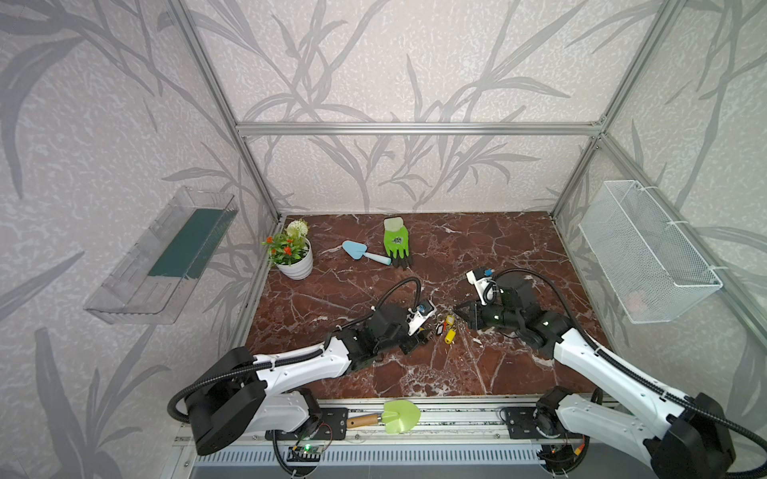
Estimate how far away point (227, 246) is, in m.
0.956
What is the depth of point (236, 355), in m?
0.453
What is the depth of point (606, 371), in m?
0.479
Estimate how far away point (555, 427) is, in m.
0.658
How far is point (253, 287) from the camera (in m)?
1.064
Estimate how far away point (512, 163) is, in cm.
110.0
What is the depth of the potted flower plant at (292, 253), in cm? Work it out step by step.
Endpoints: (272, 263), (311, 243)
Physical size ~ 13.9 cm
Size in pixels = sqrt((311 - 272)**2 + (263 - 243)**2) = 44 px
Focal length ~ 290 px
Depth = focal length * physical size / size in pixels = 290 * 13.9 / 44 = 91.6 cm
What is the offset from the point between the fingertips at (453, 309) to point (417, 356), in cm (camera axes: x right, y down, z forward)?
-9.2, 15.7, 7.8
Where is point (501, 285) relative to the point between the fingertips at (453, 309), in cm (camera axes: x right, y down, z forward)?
7.7, -8.9, -16.0
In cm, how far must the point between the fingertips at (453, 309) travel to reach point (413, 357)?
20.5
